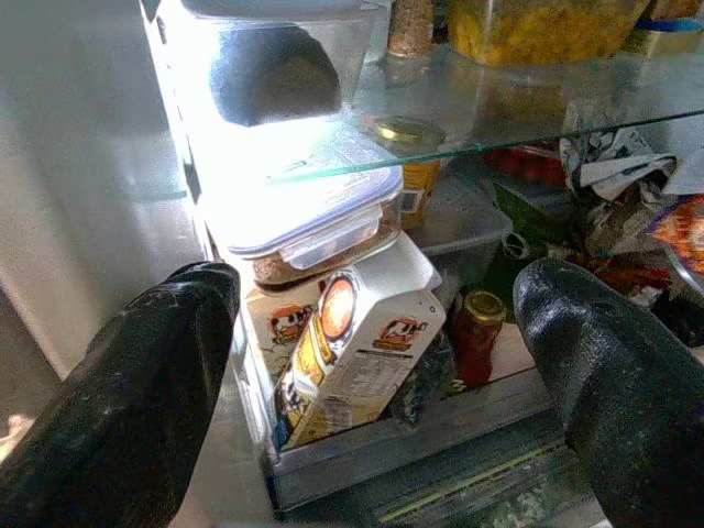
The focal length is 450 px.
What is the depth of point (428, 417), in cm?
41.7
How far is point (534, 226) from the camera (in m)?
0.431
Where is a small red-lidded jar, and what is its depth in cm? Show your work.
Position in the image: (482, 314)
Edges: (451, 333), (494, 344)
Size in pixels = sqrt((494 - 451)**2 + (344 - 333)**2) = 44 px
Actual size ~ 4.0 cm
Depth = focal length * actual size / size in pixels = 450 * 4.0 / 44 = 40.9 cm
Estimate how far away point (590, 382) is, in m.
0.075
